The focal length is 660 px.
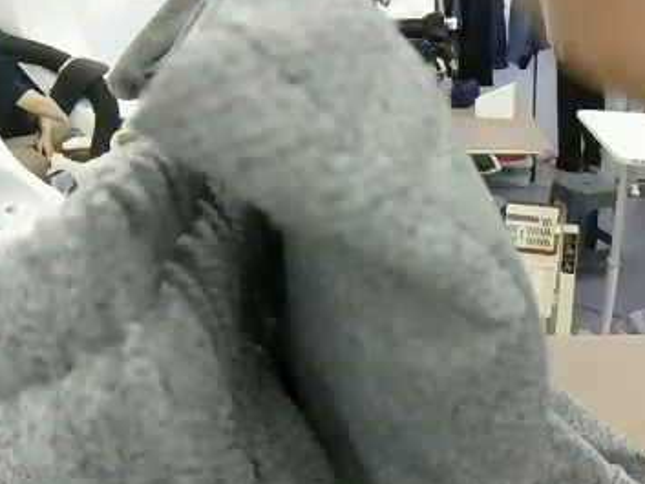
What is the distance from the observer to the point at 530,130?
230.2 cm

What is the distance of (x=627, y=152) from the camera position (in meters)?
1.609

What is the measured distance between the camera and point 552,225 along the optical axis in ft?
6.165

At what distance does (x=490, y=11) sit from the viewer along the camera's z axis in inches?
148.87

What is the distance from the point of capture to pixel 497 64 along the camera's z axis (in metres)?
3.872

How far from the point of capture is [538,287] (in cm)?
174.2
